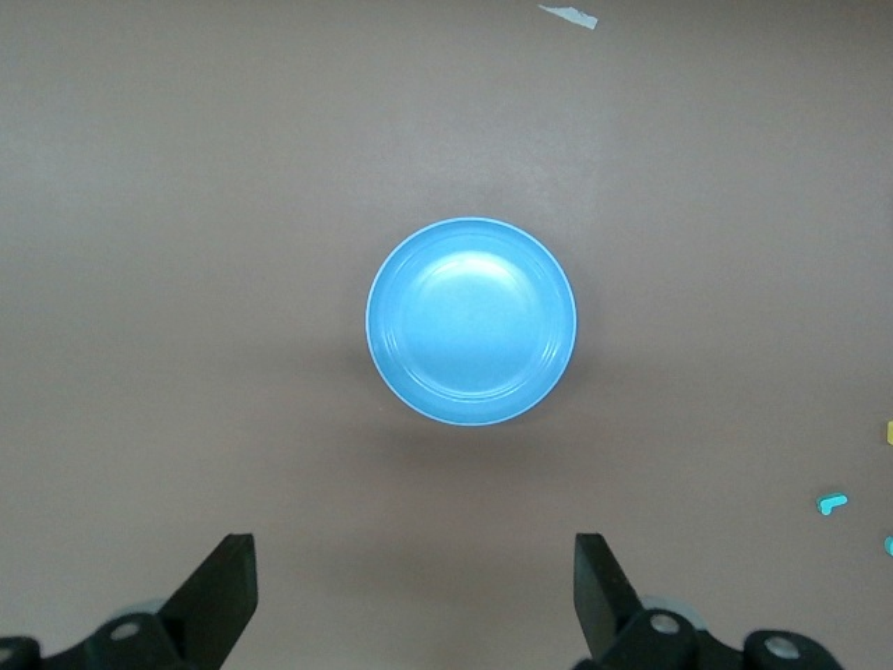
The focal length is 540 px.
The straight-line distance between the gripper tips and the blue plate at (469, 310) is 37.6 centimeters.
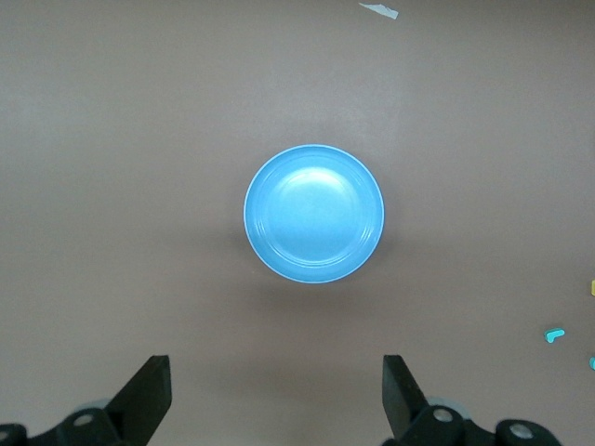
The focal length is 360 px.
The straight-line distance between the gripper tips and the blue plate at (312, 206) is 37.5 centimeters.
